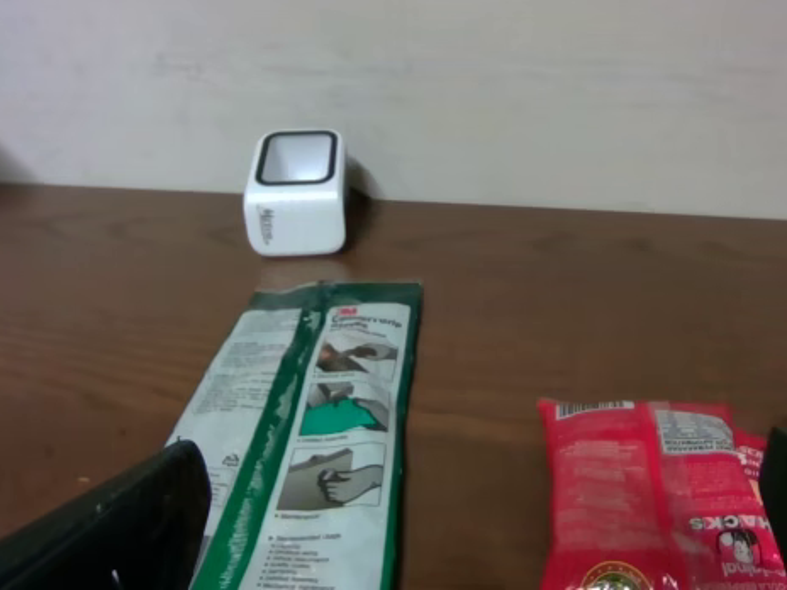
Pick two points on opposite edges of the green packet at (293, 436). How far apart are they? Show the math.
Actual span ~ 12.8 cm
Endpoints: (172, 436), (401, 436)
Span in the image = 401 - 172 = 229 px
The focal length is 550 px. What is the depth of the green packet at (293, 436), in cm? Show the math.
Depth = focal length * actual span / span in the image = 550 * 12.8 / 229 = 30.7 cm
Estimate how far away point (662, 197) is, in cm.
58.1
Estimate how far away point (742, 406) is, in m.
0.347
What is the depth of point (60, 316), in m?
0.427
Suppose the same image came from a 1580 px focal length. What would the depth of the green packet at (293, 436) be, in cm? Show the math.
Depth = focal length * actual span / span in the image = 1580 * 12.8 / 229 = 88.3 cm
